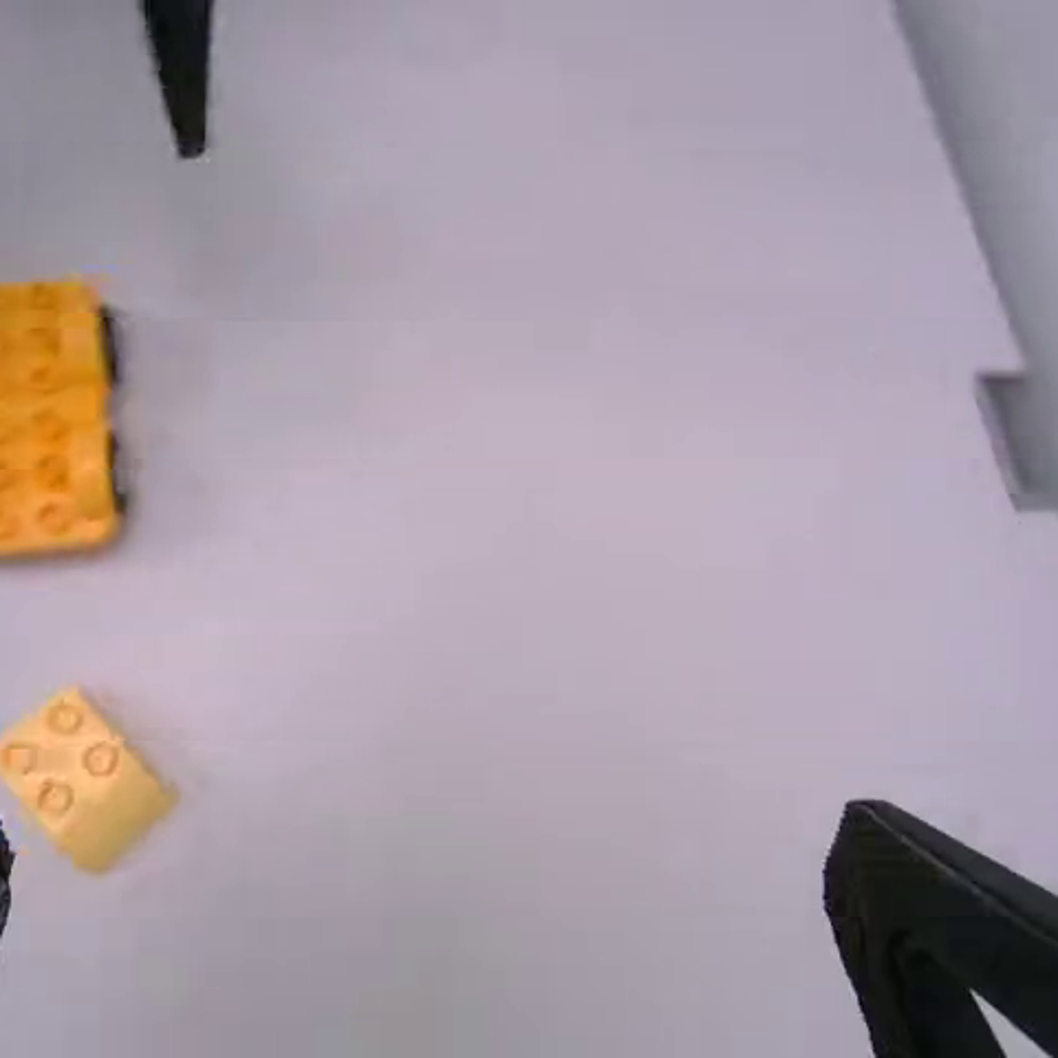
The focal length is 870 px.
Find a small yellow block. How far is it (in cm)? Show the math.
Location: (67, 761)
Edge pixels: (25, 720), (135, 840)
Span in the image = √((135 - 25)² + (840 - 720)²) = 163 px
Physical span ≈ 4.8 cm
Distance from the camera = focal length × physical span / span in the image = 870 × 4.8 / 163 = 25.6 cm
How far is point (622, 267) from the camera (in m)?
0.36
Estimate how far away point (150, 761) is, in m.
0.27
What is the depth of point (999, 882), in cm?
7.2
